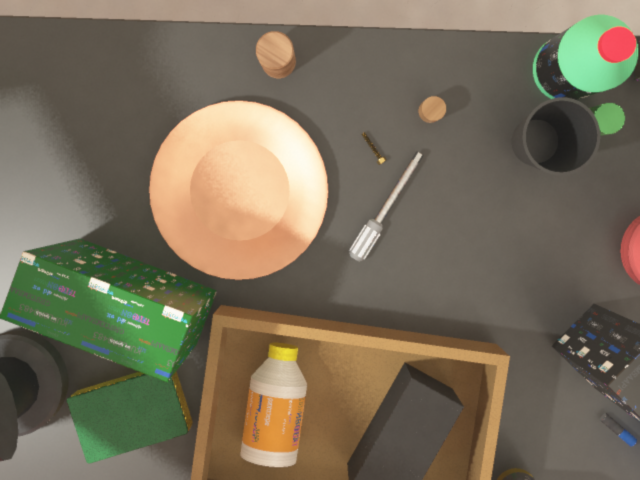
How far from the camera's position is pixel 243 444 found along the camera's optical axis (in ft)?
3.332

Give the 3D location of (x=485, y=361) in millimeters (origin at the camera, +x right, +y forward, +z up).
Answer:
(166, 978, -122)

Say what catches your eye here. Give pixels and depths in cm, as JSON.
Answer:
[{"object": "cylinder", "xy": [276, 54], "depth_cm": 94.9}, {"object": "bottle", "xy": [275, 409], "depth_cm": 99.5}]

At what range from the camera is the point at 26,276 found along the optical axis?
33.39 inches

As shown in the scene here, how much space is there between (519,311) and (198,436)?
364mm

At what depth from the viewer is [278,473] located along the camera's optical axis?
105.9cm

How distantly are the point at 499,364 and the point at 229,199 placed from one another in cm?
32.9

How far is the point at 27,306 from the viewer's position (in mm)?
850

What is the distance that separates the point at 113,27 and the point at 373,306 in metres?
0.406

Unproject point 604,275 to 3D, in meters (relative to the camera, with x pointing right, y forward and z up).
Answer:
(0.306, 1.048, -0.038)

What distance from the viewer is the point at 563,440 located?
41.69 inches

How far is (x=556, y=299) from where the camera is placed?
1050mm

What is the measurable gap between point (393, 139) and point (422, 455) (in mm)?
330

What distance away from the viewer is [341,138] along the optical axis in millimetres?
1040

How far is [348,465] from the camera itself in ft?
3.418
